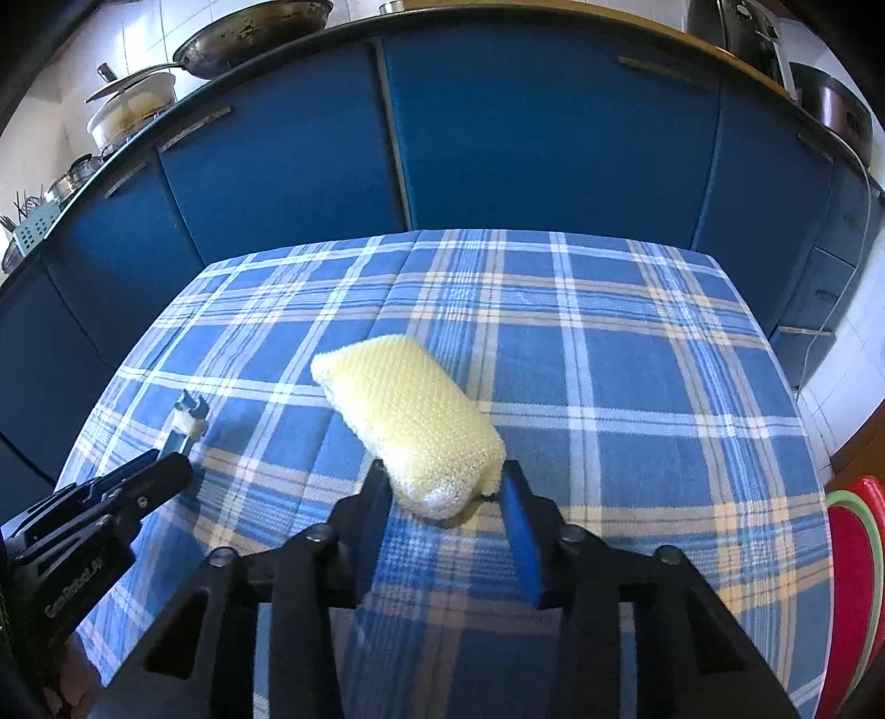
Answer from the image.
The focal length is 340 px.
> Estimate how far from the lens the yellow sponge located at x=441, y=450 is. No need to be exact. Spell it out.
eleven centimetres
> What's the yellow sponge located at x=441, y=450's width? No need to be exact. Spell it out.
four centimetres
